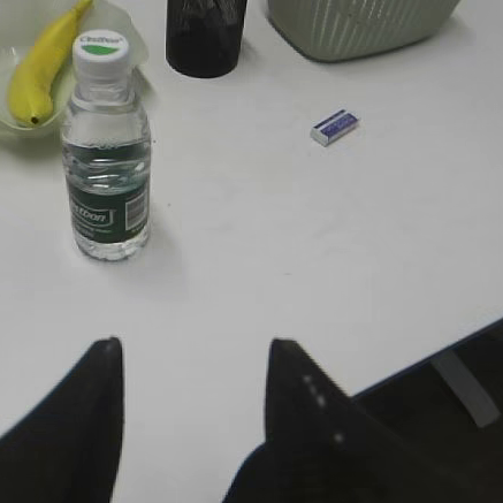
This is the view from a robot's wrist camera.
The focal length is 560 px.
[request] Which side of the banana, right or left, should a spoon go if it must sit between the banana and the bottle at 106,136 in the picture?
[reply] right
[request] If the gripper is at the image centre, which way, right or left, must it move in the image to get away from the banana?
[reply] right
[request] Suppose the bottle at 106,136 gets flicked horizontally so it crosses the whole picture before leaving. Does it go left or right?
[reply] right
